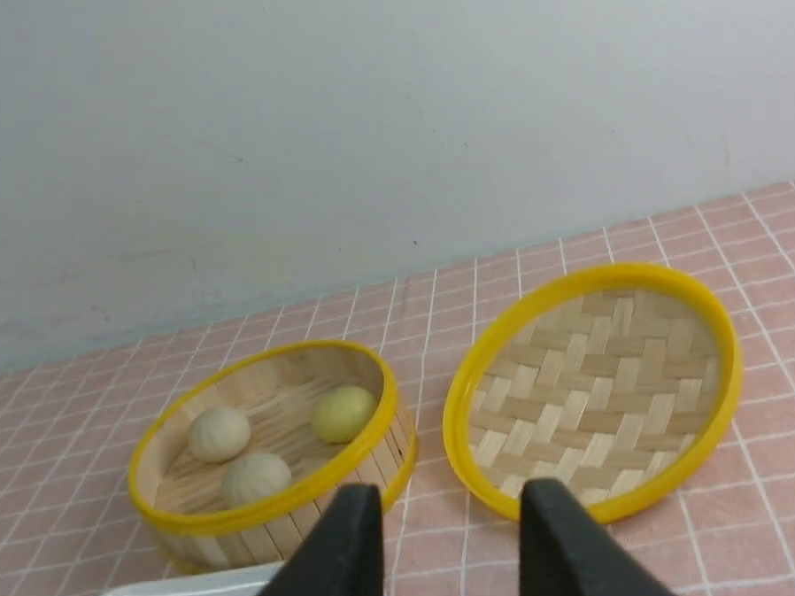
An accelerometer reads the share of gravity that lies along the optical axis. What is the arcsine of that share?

26 deg

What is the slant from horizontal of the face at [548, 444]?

11 deg

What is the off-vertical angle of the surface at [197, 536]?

3 deg

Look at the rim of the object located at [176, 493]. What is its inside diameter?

220 millimetres

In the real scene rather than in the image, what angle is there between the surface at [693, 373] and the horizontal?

31 deg

